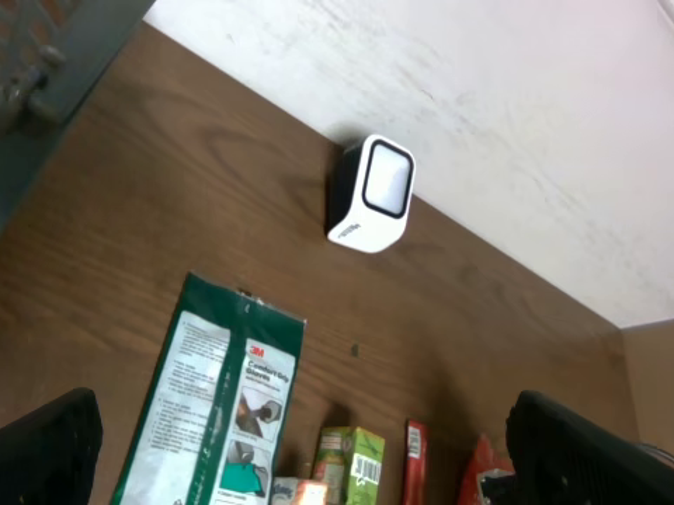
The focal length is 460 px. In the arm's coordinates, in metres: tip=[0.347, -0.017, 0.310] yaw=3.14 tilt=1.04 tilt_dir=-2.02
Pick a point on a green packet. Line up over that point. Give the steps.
Green packet: pixel (211, 422)
Spot straight below the gripper: (39, 444)
Gap right in the picture ≈ 0.128 m
Gap up in the picture ≈ 0.020 m
Picture right, in the arm's axes = (cos(yaw), sin(yaw)) = (cos(3.14), sin(3.14)) = (-1.000, 0.002)
Picture up, in the arm's axes = (-sin(yaw), cos(yaw)) = (-0.002, -1.000)
Move = gap right × picture right + gap up × picture up = 0.128 × (-1.000, 0.002) + 0.020 × (-0.002, -1.000) = (-0.128, -0.020) m
New position = tip + move = (0.347, -0.017) + (-0.128, -0.020) = (0.219, -0.037) m
Length of the move = √((-0.128)² + (-0.020)²) = 0.130 m
Lined up before the move (within 0.02 m)? 0.130 ≥ 0.02, so no
